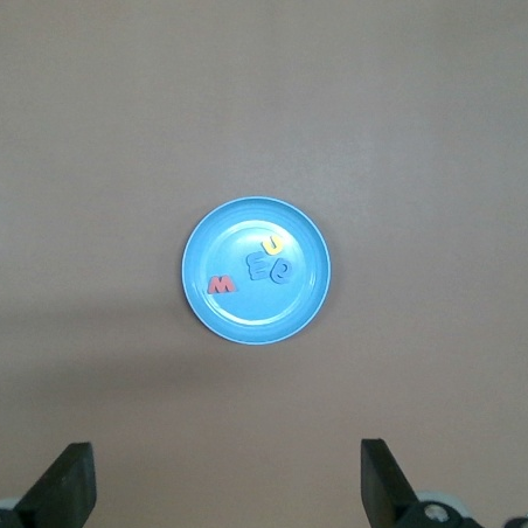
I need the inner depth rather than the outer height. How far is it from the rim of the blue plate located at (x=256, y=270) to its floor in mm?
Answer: Roughly 16 millimetres
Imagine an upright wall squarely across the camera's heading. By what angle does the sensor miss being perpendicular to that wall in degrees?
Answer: Roughly 5 deg
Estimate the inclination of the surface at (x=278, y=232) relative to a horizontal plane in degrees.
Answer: Roughly 2 deg
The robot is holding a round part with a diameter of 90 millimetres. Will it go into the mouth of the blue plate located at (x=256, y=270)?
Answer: Yes
